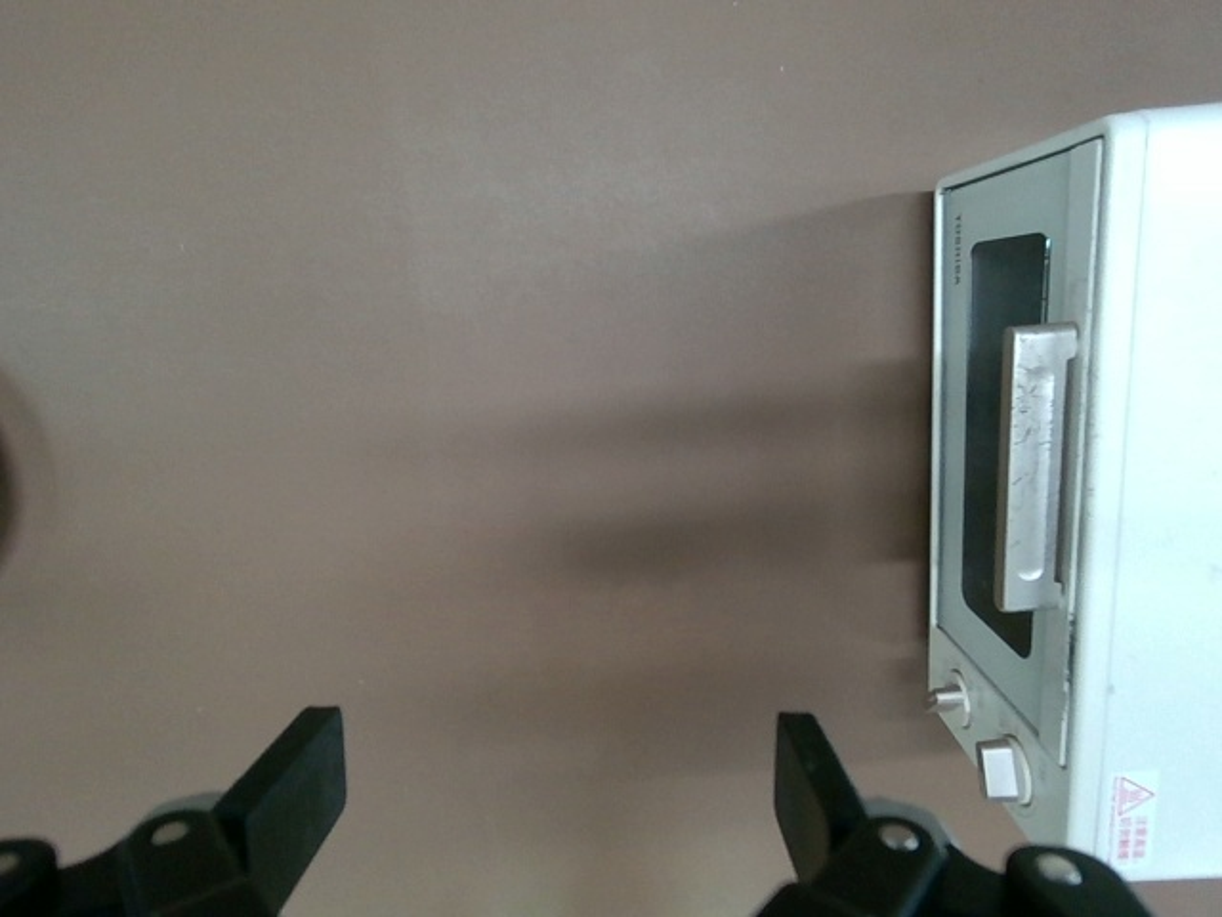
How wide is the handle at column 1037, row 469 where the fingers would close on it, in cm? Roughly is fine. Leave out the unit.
3

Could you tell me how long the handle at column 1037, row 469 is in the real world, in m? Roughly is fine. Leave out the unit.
0.14

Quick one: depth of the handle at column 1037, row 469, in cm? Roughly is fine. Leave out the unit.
33

